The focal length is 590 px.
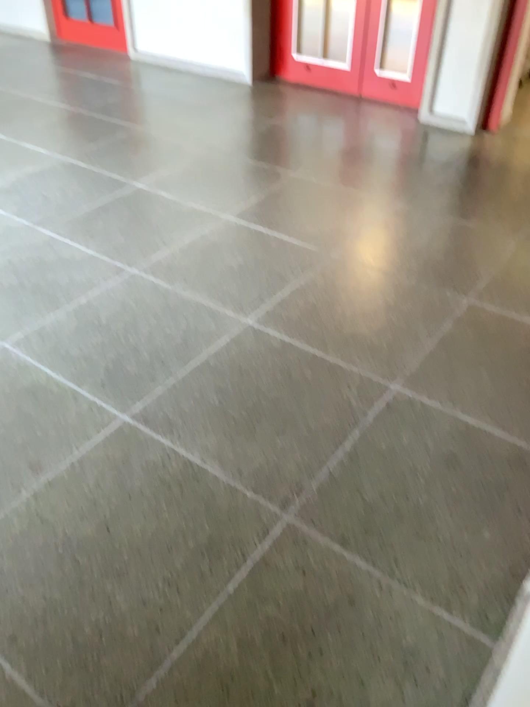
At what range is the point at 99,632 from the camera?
1440mm

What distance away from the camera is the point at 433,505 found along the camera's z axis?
1736 millimetres

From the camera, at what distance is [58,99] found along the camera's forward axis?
4.86m

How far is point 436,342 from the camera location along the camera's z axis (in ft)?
7.73

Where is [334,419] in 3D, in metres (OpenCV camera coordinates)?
(0.24, 0.25, 2.01)

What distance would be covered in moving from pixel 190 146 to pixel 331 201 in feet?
3.92

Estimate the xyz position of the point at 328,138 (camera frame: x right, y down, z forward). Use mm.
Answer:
(457, -1469, 4176)

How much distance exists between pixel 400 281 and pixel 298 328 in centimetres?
61

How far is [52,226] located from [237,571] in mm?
2239

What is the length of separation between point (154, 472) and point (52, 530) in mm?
332

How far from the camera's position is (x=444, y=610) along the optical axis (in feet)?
4.87

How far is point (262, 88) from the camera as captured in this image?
4.88 metres

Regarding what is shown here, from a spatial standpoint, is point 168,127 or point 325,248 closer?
point 325,248

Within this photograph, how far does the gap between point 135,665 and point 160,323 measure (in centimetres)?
136

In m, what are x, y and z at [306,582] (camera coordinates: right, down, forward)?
(0.11, 0.61, 1.53)

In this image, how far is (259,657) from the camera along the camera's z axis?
139cm

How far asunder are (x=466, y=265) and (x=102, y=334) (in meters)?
1.72

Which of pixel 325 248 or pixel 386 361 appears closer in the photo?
pixel 386 361

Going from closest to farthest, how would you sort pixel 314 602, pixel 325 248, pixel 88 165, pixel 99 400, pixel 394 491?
pixel 314 602, pixel 394 491, pixel 99 400, pixel 325 248, pixel 88 165

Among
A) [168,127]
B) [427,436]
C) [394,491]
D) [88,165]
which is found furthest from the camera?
[168,127]

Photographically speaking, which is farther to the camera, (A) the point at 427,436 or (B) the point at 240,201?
(B) the point at 240,201

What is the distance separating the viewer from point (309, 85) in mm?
4910

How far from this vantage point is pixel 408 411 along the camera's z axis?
6.70ft
